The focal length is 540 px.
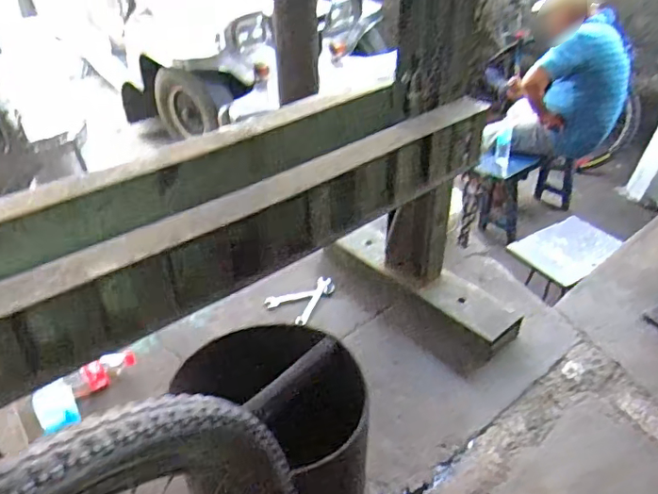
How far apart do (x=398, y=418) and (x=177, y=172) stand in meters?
0.639

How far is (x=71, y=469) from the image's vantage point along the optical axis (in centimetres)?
36.8

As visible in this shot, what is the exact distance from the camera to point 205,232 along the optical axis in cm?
72.8

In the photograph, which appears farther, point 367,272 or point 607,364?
point 367,272

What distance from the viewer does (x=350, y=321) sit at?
4.375ft

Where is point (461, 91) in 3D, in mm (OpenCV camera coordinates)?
(258, -302, 1058)

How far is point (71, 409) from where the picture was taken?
0.978m

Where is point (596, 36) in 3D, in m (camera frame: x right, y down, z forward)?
(1.223, -0.964, 2.484)

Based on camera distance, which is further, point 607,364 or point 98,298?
point 607,364

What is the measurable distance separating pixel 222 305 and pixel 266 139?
0.522 metres

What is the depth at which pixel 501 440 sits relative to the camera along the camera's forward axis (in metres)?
1.067

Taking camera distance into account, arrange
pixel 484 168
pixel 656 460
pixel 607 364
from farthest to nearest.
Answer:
1. pixel 484 168
2. pixel 607 364
3. pixel 656 460

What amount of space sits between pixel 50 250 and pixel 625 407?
1.113m

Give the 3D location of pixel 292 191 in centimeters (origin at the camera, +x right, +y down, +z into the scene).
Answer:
(-5.4, -8.2, 81.0)

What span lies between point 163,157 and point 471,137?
589 mm

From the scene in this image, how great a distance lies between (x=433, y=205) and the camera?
1.217 metres

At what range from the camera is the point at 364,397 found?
0.806m

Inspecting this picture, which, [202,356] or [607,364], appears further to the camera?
[607,364]

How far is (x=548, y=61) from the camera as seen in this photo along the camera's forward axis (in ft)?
8.492

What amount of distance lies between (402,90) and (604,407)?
30.53 inches

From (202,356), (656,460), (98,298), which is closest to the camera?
(98,298)

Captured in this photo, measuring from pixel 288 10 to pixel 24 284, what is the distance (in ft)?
4.050

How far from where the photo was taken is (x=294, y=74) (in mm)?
1659
